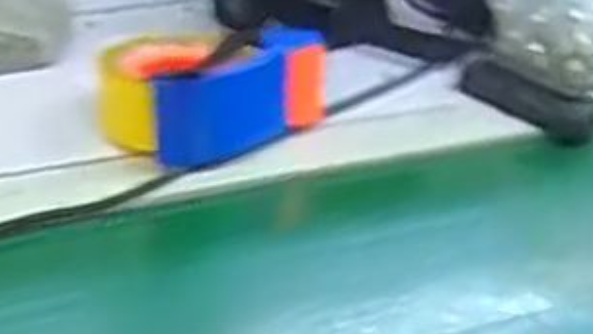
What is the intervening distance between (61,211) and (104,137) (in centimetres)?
10.0

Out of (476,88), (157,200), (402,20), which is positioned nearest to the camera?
(157,200)

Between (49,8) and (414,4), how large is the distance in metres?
0.336

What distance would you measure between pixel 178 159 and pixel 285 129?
0.293 ft

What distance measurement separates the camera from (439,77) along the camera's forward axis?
3.059ft

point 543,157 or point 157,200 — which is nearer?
point 157,200

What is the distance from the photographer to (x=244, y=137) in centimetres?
79.8

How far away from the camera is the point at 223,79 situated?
767 mm

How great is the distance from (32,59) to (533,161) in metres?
0.412

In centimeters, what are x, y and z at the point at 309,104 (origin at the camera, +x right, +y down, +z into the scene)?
(0.9, -4.4, 83.0)

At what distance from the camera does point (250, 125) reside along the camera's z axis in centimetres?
79.7

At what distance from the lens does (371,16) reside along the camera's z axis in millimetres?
1025

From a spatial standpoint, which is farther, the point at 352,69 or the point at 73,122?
the point at 352,69

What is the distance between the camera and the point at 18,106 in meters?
0.811

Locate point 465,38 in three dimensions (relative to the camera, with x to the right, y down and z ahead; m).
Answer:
(0.146, -0.112, 1.033)

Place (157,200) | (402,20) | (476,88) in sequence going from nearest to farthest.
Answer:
1. (157,200)
2. (476,88)
3. (402,20)

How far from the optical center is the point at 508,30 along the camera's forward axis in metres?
0.980

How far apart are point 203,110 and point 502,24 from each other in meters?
0.329

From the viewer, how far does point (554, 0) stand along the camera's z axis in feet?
3.271

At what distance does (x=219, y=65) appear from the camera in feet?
2.526

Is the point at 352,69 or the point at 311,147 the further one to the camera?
the point at 352,69

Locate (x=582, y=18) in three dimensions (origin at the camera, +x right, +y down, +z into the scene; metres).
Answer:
(0.232, -0.120, 0.974)
